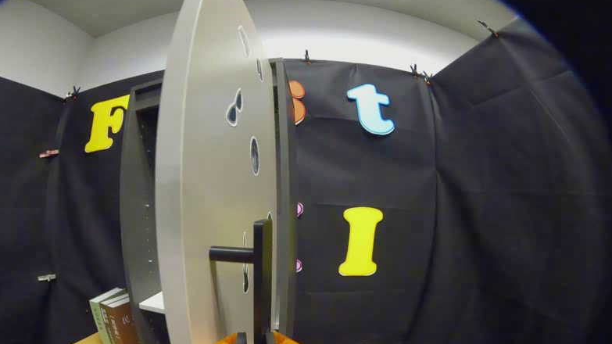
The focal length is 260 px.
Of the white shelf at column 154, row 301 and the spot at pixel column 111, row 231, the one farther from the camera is the spot at pixel column 111, row 231.
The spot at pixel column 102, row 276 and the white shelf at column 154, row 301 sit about 23.8 inches from each other.
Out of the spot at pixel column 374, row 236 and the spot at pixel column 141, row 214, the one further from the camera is the spot at pixel column 374, row 236.
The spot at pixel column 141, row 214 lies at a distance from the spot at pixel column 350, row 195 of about 27.6 inches.
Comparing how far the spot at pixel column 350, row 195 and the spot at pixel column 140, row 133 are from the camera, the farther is the spot at pixel column 350, row 195.
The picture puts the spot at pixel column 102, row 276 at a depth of 29.7 inches.
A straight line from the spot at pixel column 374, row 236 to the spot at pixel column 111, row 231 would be 42.0 inches long.
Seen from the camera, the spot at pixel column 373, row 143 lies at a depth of 39.1 inches.
